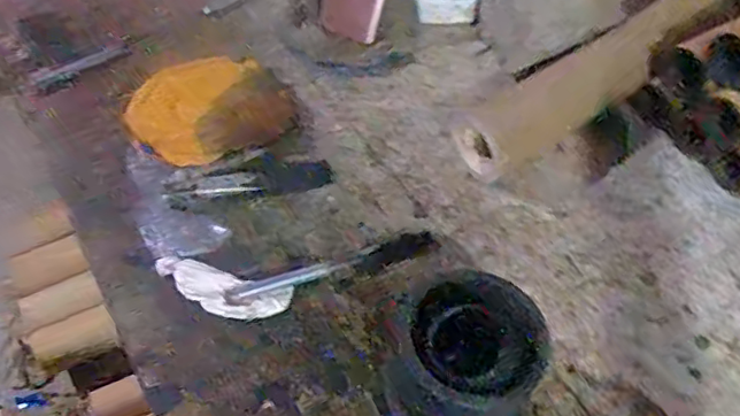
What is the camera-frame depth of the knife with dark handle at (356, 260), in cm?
58.6
